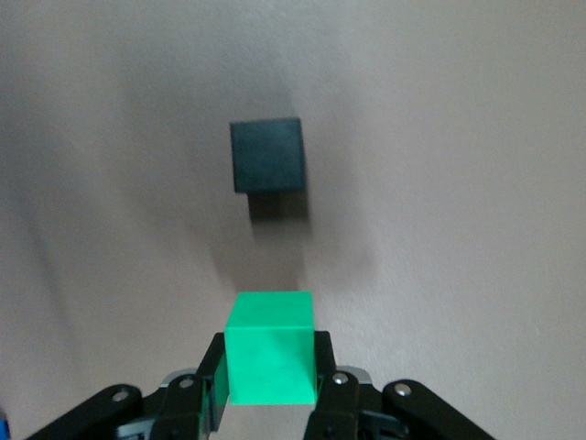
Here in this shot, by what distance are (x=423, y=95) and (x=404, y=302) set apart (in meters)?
0.119

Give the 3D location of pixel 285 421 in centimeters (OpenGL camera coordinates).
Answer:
(-0.6, -12.1, -21.4)

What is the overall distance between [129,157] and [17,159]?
0.070 m

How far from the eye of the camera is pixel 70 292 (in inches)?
8.52

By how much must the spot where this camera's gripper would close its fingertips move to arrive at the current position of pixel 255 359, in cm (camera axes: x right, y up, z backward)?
(-0.4, 0.7, 3.0)

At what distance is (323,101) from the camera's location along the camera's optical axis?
202 mm

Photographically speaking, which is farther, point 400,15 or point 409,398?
point 400,15

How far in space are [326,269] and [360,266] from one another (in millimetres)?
20

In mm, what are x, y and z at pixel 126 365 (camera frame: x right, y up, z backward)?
(-104, -89, -217)

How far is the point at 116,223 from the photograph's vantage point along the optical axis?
21.3 centimetres

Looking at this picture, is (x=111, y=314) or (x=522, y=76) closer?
(x=522, y=76)

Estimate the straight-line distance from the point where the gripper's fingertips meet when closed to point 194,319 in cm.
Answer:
7.0

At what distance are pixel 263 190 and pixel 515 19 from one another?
0.557ft

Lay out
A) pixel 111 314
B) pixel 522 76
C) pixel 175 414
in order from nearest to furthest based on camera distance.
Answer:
pixel 175 414
pixel 522 76
pixel 111 314

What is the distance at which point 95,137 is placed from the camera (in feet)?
0.690

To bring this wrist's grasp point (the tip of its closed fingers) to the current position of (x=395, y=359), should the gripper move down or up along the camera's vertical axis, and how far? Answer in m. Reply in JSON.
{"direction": "down", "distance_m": 0.022}

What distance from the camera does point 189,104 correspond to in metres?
0.206

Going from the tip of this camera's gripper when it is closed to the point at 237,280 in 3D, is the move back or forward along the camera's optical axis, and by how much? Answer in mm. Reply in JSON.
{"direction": "forward", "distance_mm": 46}

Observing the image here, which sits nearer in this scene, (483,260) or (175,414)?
(175,414)

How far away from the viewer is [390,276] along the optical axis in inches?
8.11

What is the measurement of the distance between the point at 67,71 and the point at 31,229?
0.098 meters

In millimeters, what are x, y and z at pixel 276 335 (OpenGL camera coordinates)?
(-7, -42, -133)

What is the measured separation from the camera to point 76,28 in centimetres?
20.7

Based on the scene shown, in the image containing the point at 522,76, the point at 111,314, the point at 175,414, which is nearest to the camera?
the point at 175,414

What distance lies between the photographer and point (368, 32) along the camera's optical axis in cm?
19.9

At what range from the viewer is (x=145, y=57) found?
206mm

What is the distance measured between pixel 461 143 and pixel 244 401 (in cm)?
17.3
